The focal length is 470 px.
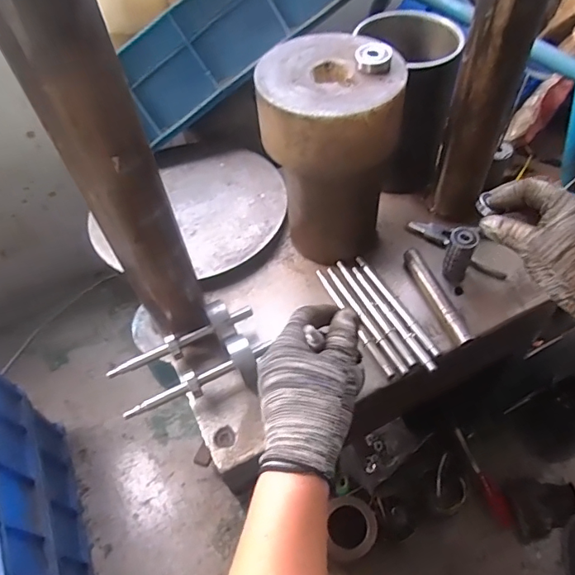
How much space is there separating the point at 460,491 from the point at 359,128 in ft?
2.16

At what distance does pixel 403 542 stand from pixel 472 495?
145mm

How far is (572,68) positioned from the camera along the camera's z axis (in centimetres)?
64.4

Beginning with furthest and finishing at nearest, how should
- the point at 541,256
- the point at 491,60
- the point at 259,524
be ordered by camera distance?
the point at 491,60 > the point at 541,256 > the point at 259,524

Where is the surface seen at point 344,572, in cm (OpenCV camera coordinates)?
(9.5, 47.1, 74.9)

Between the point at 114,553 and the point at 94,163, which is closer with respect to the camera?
the point at 94,163

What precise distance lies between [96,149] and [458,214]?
18.56 inches

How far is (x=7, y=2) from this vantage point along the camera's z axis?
0.28m

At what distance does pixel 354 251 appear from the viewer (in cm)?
59.4

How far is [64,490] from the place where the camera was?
2.819 ft

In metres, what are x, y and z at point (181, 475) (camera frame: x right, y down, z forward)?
(-0.200, 0.358, 0.885)

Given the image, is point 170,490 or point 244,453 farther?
point 170,490

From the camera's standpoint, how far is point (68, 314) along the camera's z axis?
113.0cm

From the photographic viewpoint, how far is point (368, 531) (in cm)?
68.1

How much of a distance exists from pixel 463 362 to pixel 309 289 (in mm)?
500

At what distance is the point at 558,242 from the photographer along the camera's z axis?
41.6cm

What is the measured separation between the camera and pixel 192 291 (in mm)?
514

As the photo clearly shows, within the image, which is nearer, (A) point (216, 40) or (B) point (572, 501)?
(A) point (216, 40)

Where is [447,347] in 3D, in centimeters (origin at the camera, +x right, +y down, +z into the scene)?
(18.0, 6.8, 51.6)

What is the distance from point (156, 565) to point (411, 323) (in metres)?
0.62

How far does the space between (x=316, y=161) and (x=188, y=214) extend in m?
0.24

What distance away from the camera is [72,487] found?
2.863 feet

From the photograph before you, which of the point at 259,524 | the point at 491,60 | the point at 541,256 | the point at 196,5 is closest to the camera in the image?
the point at 259,524
